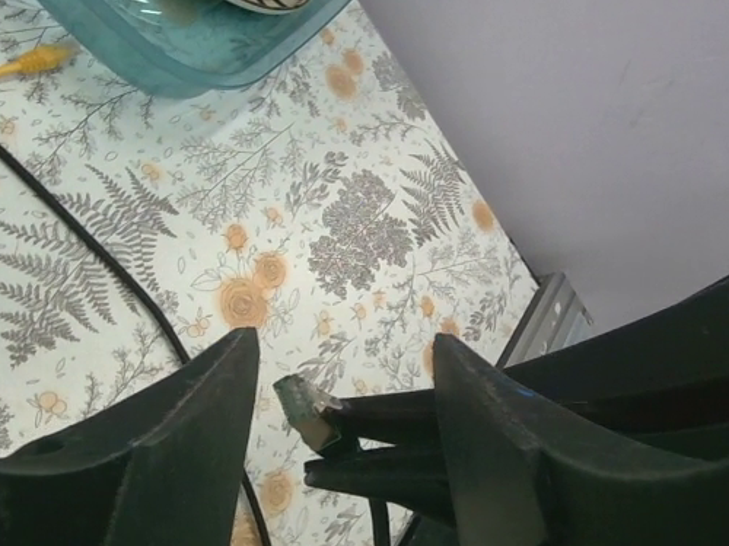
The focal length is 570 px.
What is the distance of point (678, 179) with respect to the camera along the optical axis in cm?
63.3

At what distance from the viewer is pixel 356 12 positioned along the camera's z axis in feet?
2.134

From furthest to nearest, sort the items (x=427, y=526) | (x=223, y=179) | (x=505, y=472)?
(x=427, y=526) > (x=223, y=179) > (x=505, y=472)

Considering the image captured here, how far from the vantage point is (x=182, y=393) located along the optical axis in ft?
0.317

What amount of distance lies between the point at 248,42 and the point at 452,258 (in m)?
0.306

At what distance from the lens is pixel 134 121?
42.3 cm

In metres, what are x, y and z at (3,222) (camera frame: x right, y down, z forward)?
(-0.222, -0.031, 0.343)

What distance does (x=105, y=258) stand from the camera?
0.374 m

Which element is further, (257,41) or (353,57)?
(353,57)

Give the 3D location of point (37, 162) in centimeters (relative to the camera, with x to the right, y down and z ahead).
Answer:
(-21.5, -7.3, 36.7)

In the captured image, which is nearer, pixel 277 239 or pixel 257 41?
pixel 277 239

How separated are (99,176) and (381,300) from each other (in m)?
0.267

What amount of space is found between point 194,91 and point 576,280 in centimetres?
55.7

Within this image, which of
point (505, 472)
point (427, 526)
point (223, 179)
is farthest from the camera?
point (427, 526)

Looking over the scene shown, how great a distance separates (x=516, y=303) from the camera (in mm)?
698

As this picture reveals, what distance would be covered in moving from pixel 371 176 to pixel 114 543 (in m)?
0.540

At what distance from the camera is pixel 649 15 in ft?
1.851

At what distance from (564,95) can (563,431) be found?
2.083 feet

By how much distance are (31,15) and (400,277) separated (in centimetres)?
37.3

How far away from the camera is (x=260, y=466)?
16.21 inches

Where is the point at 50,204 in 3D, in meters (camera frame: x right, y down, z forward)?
(-0.203, -0.044, 0.361)

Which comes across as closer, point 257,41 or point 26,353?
point 26,353

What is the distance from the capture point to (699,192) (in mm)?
631
